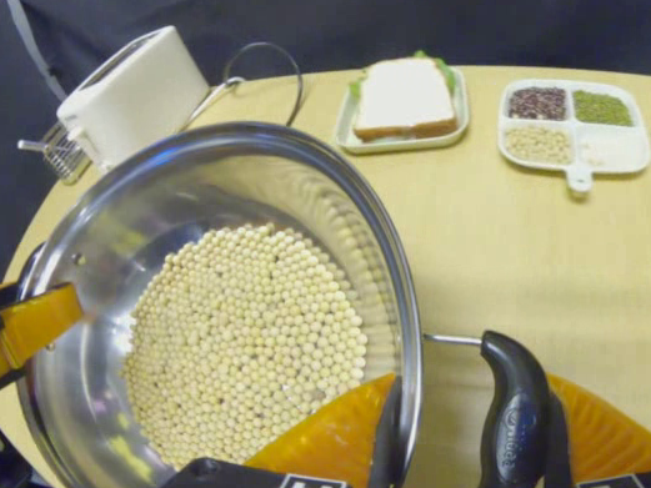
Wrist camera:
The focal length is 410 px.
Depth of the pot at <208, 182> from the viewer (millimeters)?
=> 244 mm
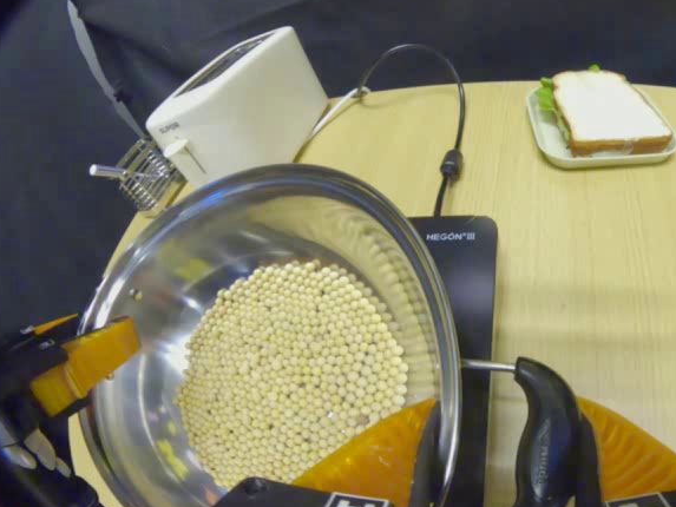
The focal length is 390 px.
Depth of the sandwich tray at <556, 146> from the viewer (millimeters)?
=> 315 mm
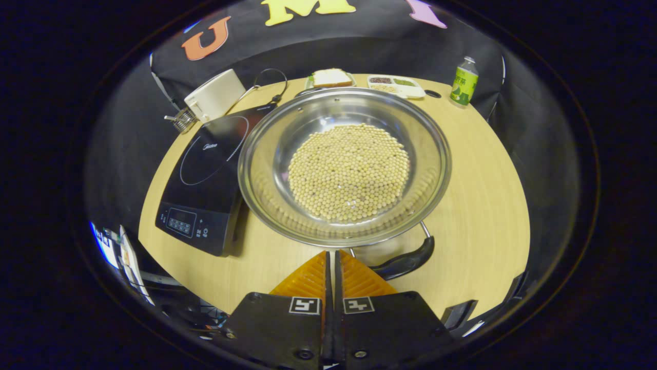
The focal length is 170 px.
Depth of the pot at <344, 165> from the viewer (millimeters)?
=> 237 mm
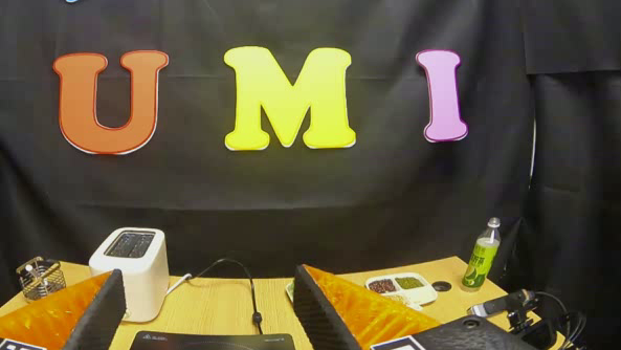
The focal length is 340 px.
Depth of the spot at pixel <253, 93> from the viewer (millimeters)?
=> 779 mm
